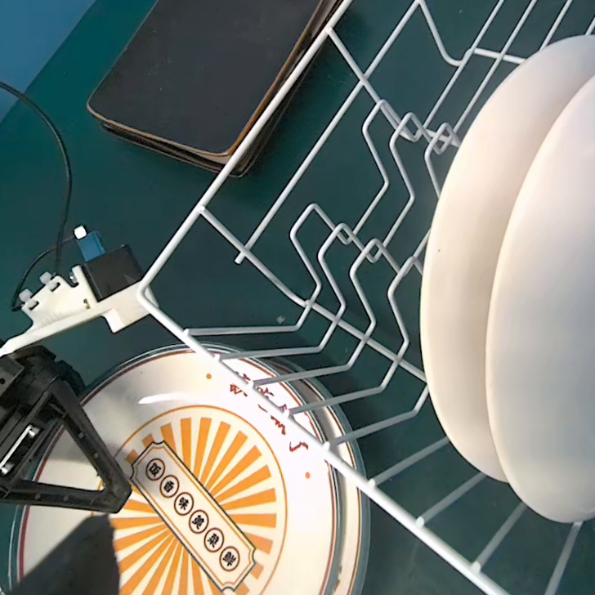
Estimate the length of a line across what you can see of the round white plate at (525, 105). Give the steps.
Actual span ≈ 15.5 cm
Edges: (445, 431), (559, 41)
Span in the image = √((559 − 445)² + (431 − 41)²) = 406 px
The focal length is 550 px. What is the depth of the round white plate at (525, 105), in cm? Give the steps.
Distance from the camera = focal length × actual span ÷ span in the image = 550 × 15.5 ÷ 406 = 21.0 cm
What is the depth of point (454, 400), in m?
0.213
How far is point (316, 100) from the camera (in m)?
0.500
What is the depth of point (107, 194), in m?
0.550
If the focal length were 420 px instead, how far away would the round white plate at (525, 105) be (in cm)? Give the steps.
Distance from the camera = focal length × actual span ÷ span in the image = 420 × 15.5 ÷ 406 = 16.0 cm
